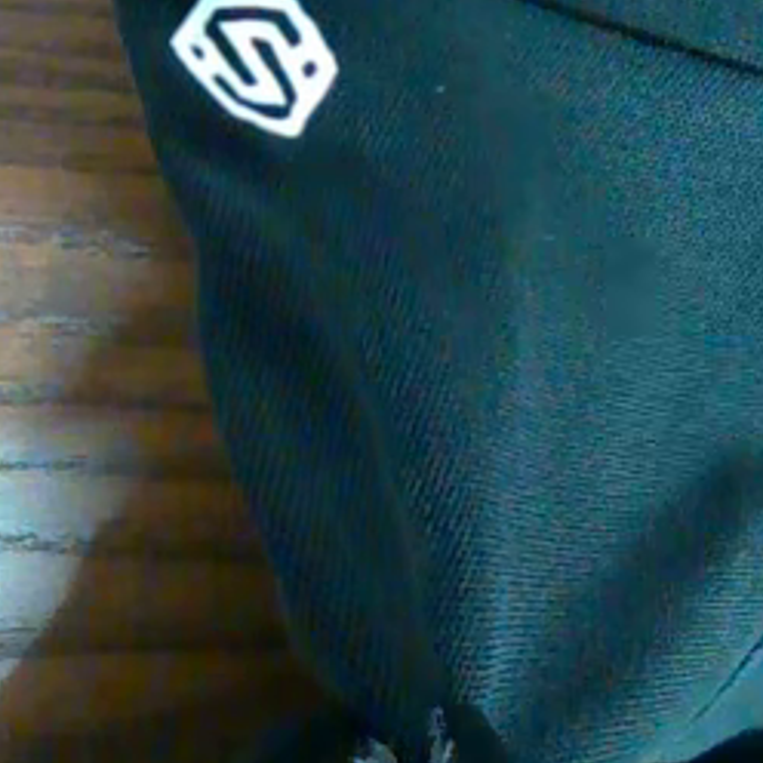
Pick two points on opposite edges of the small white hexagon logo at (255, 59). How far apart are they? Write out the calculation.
True span ≈ 1.6 cm
Edges: (216, 99), (303, 12)
Span in pixels = √((303 - 216)² + (99 - 12)²) = 123 px
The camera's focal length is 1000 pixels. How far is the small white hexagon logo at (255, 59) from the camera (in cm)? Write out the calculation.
Depth = focal length × true span / span in pixels = 1000 × 1.6 / 123 = 13.0 cm
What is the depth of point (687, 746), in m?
0.18
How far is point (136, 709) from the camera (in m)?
0.16
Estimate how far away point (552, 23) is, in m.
0.14
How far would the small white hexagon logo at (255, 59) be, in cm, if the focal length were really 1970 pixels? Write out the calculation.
Depth = focal length × true span / span in pixels = 1970 × 1.6 / 123 = 25.6 cm
